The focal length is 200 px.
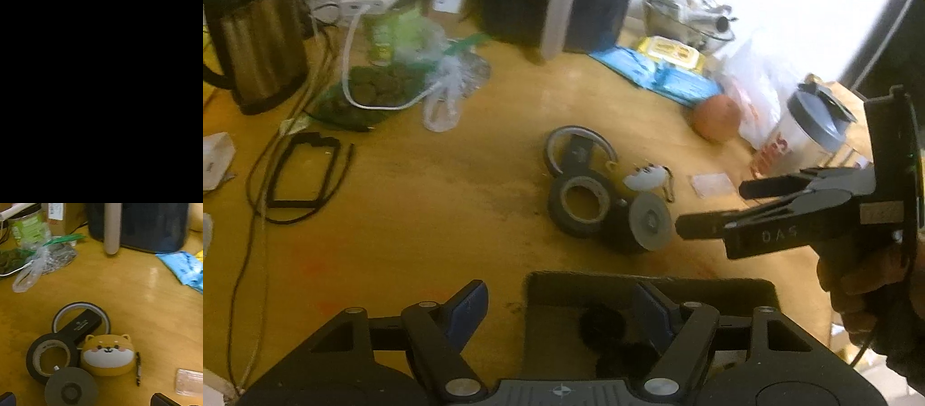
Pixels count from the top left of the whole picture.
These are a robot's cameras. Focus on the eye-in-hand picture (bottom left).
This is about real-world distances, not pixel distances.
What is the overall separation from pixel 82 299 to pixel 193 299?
20.9 cm

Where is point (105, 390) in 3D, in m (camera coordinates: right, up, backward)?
(0.006, -0.111, -0.252)

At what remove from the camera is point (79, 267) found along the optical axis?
1.485 feet

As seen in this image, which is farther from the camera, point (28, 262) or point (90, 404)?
point (28, 262)

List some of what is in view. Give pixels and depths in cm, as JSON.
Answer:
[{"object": "dog-face case", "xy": [109, 354], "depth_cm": 24.1}, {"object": "yellow wooden table", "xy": [142, 297], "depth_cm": 37.5}, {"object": "black tape roll", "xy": [51, 359], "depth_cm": 28.2}, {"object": "grey disc", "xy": [71, 392], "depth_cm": 20.4}]

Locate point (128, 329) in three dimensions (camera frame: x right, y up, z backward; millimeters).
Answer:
(42, -38, -323)

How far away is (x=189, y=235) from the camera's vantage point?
0.562 meters

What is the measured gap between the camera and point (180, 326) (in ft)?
1.062

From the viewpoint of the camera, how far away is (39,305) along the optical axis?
0.372m

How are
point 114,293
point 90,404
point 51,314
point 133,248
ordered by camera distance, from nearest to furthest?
point 90,404 → point 51,314 → point 114,293 → point 133,248

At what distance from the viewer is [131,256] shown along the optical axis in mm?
475

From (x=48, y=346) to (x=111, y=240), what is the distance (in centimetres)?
25.1

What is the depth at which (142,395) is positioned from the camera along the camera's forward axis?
0.245 metres

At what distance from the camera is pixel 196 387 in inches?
9.57

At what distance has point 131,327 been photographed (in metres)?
0.325

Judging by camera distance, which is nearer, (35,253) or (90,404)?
(90,404)

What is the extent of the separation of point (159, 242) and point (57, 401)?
0.397 metres

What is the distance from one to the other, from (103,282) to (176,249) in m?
0.204
